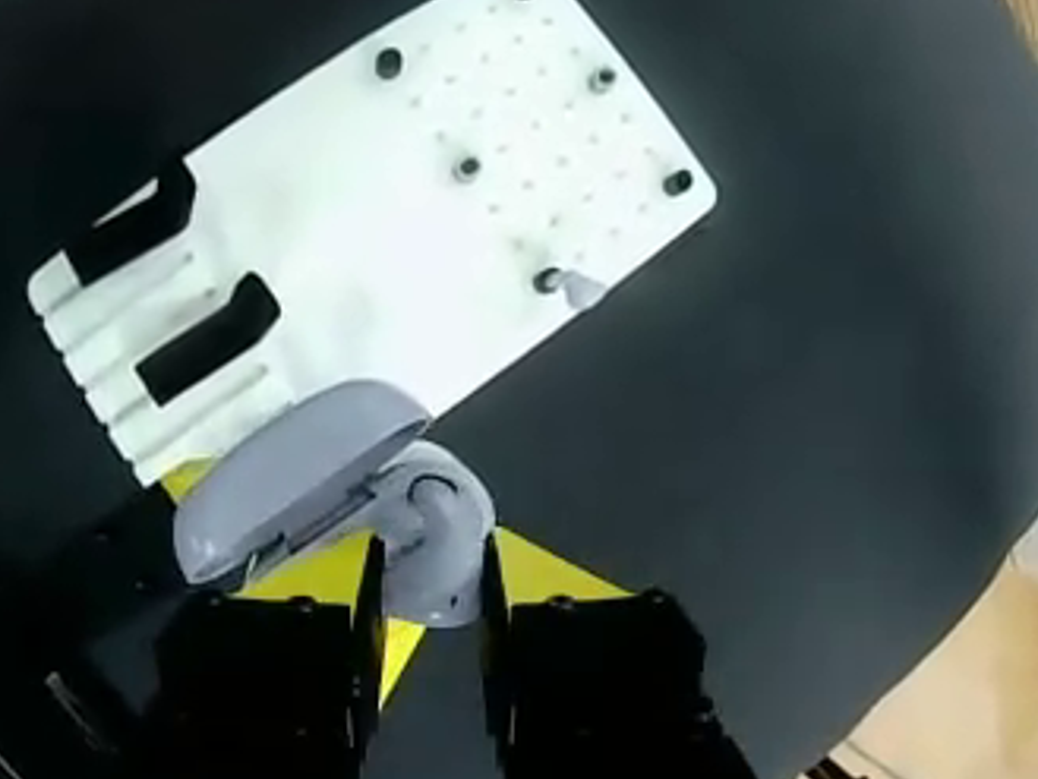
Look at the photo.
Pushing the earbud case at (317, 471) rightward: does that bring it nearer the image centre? yes
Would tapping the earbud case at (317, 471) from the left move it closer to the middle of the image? yes
